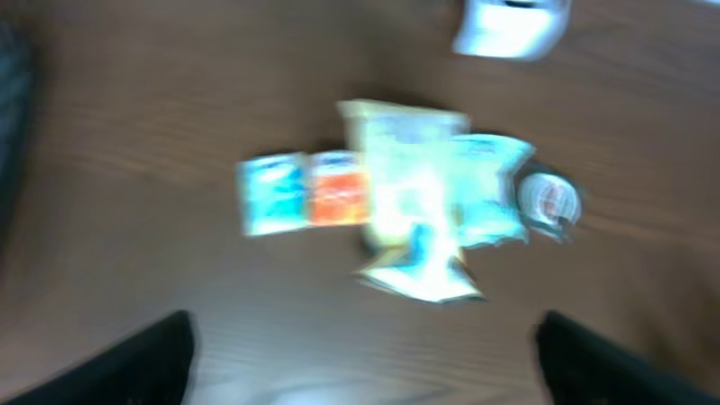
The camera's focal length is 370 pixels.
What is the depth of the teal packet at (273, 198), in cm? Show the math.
True size ≈ 7.5 cm
Edges: (268, 155), (278, 232)
Apparent size = √((278 - 268)² + (232 - 155)²) = 78 px
Depth = focal length · true size / apparent size = 370 · 7.5 / 78 = 35.6 cm
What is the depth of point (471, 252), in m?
0.40
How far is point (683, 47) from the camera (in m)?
0.49
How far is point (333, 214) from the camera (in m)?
0.35
